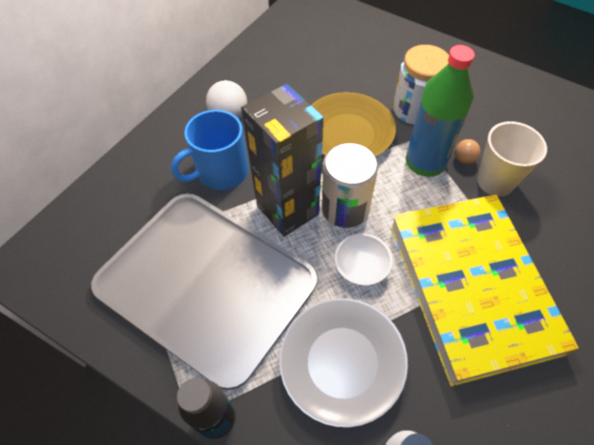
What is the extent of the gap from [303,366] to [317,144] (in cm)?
27.4

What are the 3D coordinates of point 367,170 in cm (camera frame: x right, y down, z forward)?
(9.3, -6.8, 60.8)

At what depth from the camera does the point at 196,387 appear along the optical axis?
450 mm

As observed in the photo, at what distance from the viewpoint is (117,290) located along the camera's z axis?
642 millimetres

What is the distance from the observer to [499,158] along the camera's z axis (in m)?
0.643

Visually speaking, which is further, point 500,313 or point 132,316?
point 132,316

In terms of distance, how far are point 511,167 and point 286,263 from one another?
13.60 inches

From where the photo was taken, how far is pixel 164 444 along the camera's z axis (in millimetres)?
1104

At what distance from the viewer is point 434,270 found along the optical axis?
24.24 inches

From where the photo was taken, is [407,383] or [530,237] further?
[530,237]

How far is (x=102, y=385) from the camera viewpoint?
1.180m

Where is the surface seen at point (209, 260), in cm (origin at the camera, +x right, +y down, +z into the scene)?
(-12.2, 5.4, 66.3)

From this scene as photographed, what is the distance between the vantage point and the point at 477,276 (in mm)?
610

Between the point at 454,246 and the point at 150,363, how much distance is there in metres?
0.425

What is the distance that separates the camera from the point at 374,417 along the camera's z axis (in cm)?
53.1

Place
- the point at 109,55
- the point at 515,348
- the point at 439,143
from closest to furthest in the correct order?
the point at 515,348 < the point at 439,143 < the point at 109,55

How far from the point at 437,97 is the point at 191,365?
0.466 m
